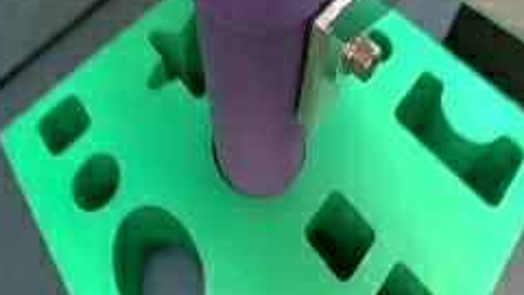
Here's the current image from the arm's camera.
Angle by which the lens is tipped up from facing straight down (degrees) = 29
